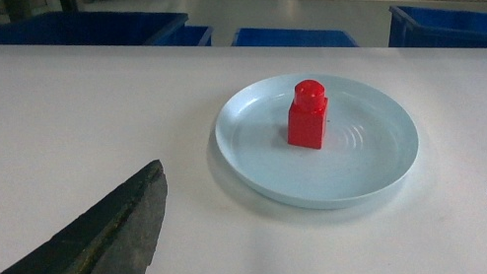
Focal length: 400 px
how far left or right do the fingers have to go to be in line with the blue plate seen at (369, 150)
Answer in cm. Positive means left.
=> -5.6
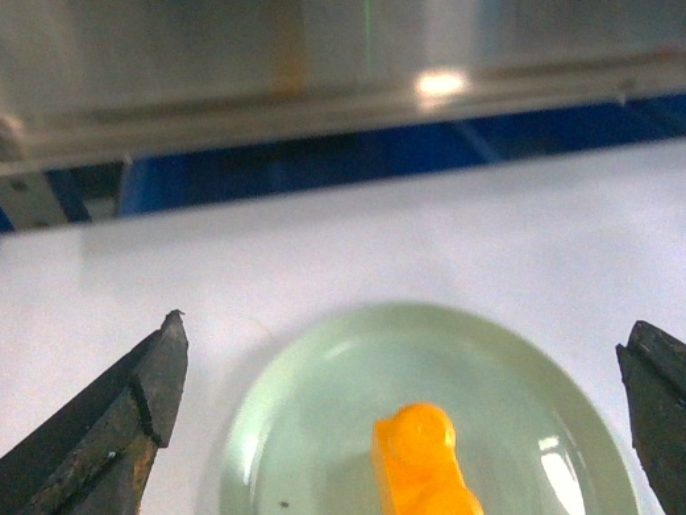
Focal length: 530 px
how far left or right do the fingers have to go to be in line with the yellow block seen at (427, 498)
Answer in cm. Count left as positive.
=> -1.8
